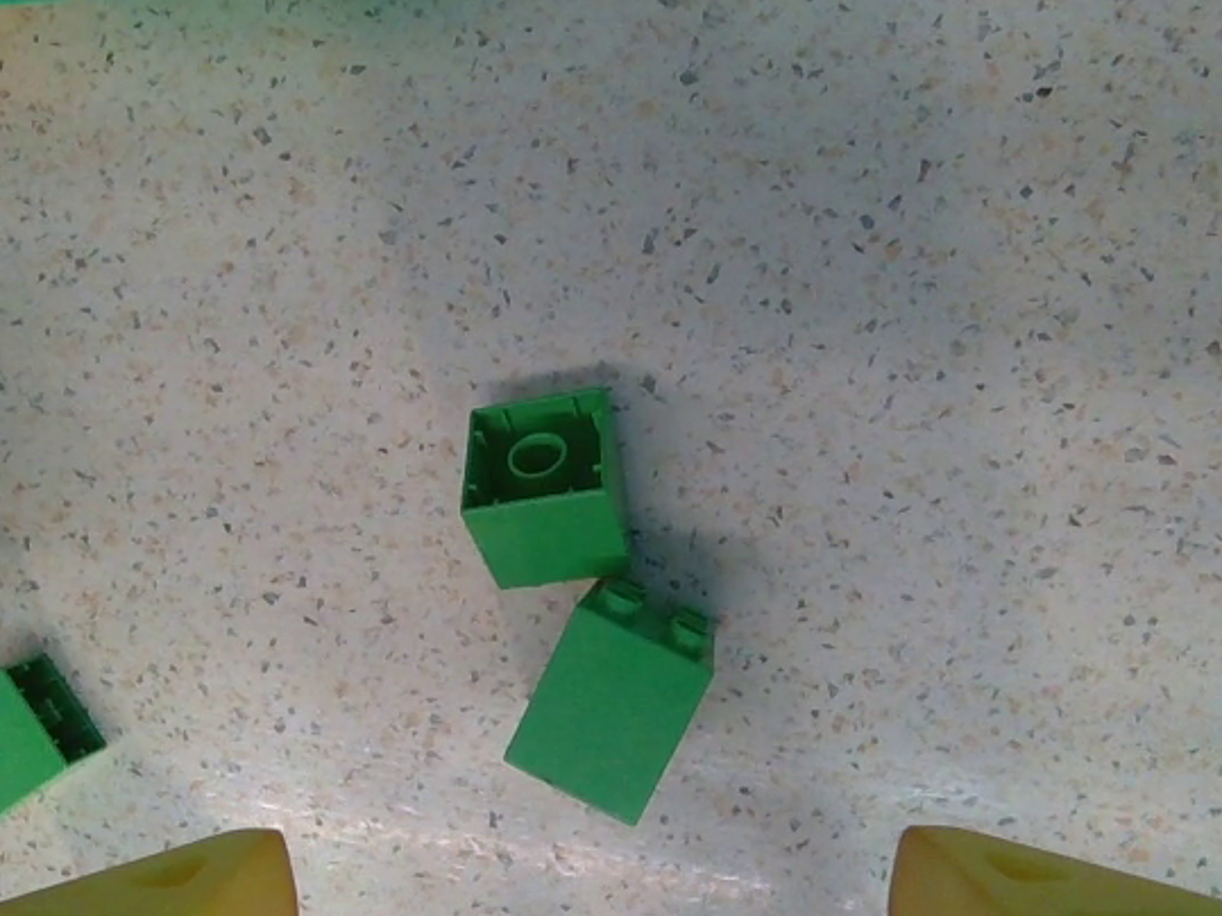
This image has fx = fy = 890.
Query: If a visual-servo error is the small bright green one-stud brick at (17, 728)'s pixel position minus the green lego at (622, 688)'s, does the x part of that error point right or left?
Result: left
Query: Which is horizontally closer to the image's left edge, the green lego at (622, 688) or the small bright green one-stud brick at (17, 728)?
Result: the small bright green one-stud brick
